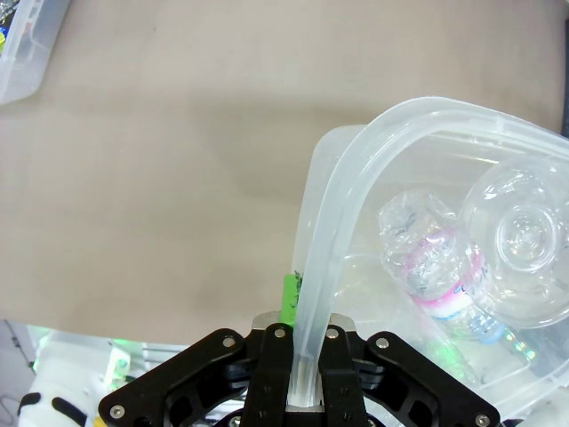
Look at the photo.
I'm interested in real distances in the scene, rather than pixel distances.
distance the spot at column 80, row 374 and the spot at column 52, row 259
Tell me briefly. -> Straight line: 0.219 m.
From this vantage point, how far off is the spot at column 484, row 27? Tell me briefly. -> Depth: 0.292 m.
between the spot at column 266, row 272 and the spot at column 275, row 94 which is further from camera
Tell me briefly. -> The more distant is the spot at column 266, row 272.
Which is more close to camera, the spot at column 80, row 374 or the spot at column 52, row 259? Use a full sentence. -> The spot at column 52, row 259 is closer to the camera.
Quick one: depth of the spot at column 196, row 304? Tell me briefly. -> Estimated at 0.337 m.
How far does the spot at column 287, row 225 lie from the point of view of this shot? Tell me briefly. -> I'd say 0.327 m.
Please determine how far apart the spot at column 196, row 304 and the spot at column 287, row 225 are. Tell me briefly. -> Approximately 0.133 m.
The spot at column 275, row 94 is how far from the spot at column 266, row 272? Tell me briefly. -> It's about 0.181 m.
